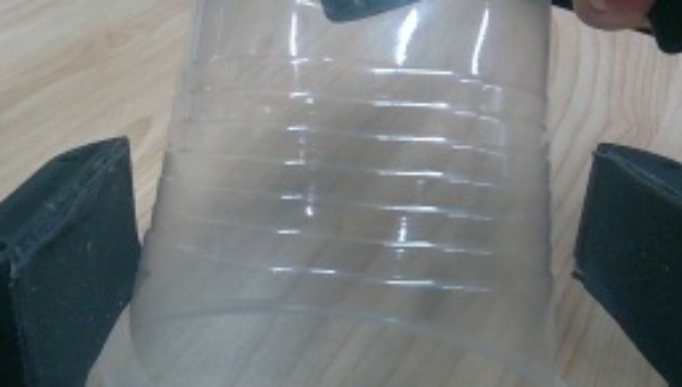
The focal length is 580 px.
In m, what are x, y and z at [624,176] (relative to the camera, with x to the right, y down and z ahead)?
(0.044, -0.003, 0.093)

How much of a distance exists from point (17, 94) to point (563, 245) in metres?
0.227

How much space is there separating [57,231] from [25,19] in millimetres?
259

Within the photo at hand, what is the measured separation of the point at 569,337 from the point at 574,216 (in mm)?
54

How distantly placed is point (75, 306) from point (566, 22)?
1.059 feet

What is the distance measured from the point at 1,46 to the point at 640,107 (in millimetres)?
305

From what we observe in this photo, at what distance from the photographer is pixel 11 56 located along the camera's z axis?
0.843 ft

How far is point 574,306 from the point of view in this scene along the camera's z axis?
0.616 ft

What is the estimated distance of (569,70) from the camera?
293 mm

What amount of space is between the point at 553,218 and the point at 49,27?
9.87 inches

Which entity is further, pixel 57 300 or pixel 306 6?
pixel 306 6

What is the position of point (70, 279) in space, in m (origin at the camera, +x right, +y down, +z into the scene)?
(-0.037, 0.012, 0.078)

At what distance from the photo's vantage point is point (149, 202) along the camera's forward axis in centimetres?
20.2

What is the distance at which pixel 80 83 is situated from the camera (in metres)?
0.246

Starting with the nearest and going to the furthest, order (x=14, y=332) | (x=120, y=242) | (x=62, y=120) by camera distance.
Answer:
(x=14, y=332) → (x=120, y=242) → (x=62, y=120)

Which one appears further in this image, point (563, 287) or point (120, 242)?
point (563, 287)

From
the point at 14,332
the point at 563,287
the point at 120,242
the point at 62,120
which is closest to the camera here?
the point at 14,332

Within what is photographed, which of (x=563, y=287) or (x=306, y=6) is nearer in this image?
(x=306, y=6)

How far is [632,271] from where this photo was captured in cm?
9.2

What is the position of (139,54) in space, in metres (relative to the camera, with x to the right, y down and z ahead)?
(-0.097, -0.067, 0.268)

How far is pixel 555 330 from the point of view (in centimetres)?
18.1

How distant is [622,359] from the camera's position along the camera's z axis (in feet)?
0.579

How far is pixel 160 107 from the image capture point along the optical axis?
0.240 m
